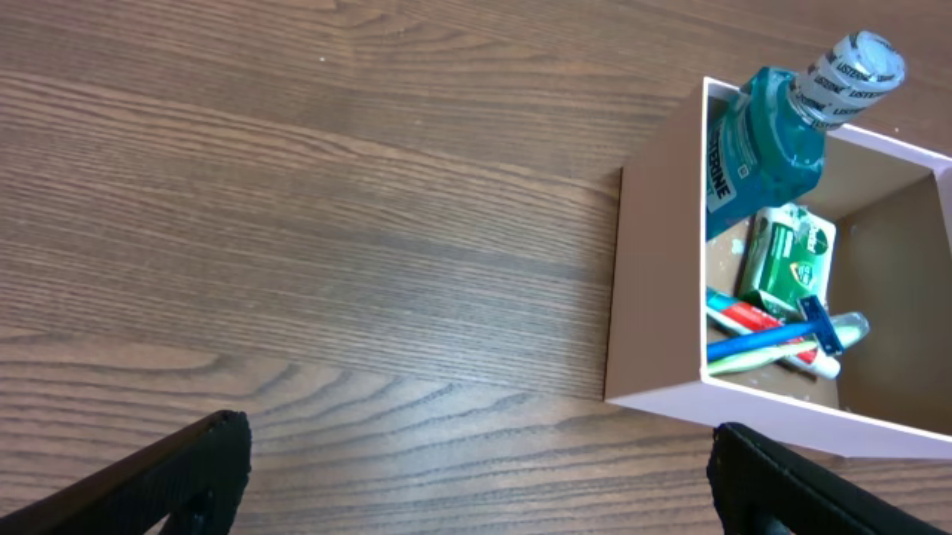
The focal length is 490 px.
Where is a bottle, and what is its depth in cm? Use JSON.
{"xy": [792, 104], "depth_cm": 23.8}
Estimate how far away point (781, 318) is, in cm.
33.9
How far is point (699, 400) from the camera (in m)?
0.263
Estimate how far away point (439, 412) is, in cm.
28.9
